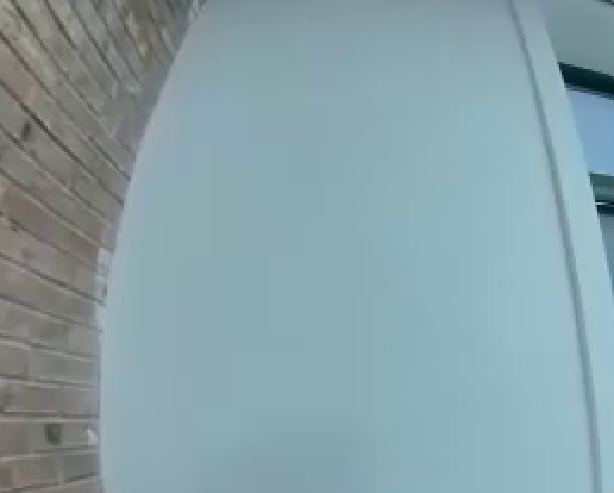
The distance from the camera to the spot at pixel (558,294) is 0.66 meters.
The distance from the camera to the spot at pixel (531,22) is 1.05 meters.
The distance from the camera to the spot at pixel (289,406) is 0.67 meters.
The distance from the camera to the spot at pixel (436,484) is 0.55 meters.
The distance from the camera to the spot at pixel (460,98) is 0.93 meters.
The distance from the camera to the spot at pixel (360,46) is 1.06 meters.
